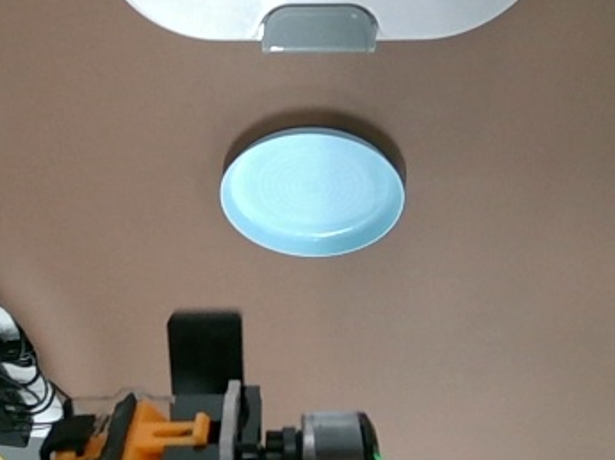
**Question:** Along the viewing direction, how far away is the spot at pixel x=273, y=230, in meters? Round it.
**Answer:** 0.76 meters

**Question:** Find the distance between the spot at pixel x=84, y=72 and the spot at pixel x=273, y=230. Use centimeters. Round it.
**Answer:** 27 centimeters

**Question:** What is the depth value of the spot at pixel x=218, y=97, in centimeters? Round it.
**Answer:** 63 centimeters

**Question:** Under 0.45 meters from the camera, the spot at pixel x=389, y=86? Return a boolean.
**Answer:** false

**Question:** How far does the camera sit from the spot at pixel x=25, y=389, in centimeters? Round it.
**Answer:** 112 centimeters

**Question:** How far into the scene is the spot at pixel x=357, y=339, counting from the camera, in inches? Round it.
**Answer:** 37 inches

